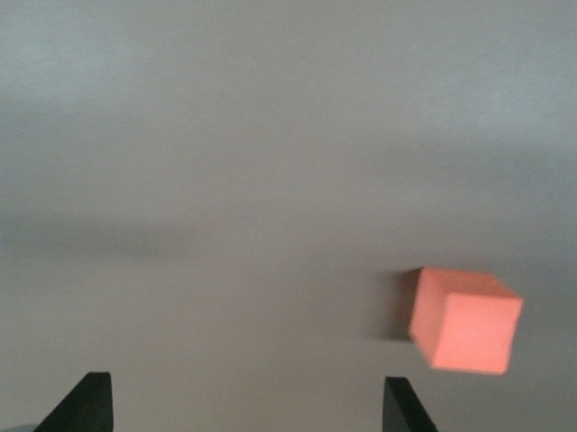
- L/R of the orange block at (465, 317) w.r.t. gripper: right
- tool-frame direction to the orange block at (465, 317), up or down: down
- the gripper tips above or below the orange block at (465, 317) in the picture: below
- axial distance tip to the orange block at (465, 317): 7.1in
